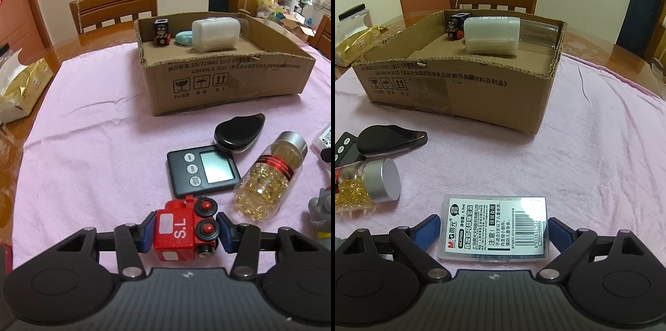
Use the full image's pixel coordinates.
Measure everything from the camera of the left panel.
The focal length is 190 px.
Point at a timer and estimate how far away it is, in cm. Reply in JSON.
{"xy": [203, 173], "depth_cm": 18.6}
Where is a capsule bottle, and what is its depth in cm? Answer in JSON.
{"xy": [269, 181], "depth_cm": 15.0}
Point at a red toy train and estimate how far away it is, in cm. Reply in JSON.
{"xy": [188, 229], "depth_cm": 12.6}
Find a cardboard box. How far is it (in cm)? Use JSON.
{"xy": [226, 76], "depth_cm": 20.3}
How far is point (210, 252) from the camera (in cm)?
12.0
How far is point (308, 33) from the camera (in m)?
1.944
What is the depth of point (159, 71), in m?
0.176
